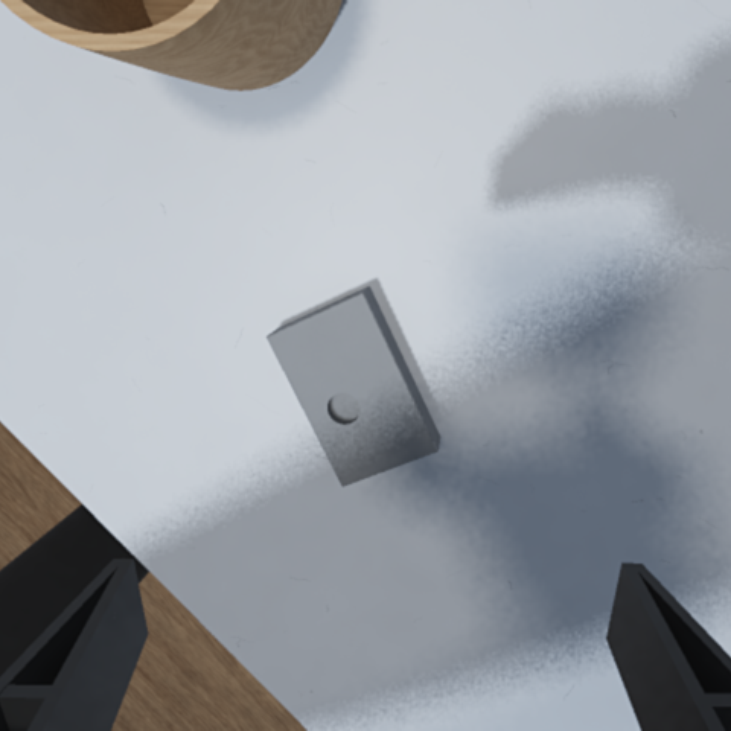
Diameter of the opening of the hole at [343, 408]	1.4 cm
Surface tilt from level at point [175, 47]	90 degrees
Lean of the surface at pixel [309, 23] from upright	2 degrees
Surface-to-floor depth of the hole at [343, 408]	0.5 cm
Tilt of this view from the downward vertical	18 degrees
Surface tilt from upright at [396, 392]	90 degrees
